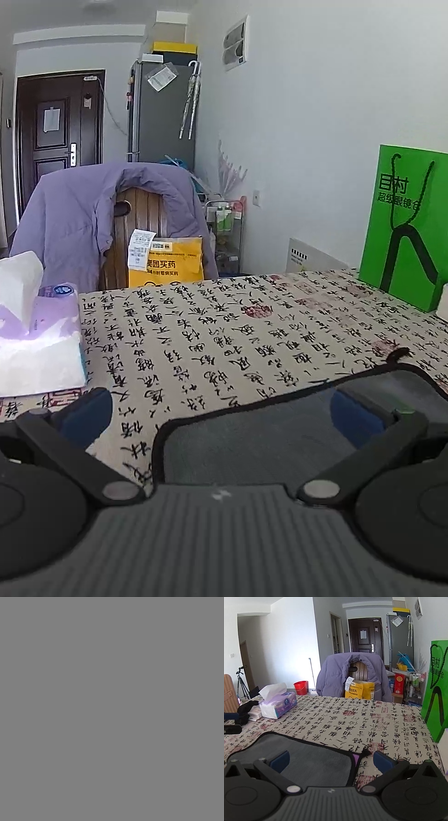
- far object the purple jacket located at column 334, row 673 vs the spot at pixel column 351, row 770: The purple jacket located at column 334, row 673
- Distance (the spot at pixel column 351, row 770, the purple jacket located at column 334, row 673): 0.82 m
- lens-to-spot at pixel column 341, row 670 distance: 0.93 m
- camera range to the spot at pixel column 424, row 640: 1.34 m
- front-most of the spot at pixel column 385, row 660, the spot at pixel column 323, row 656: The spot at pixel column 323, row 656
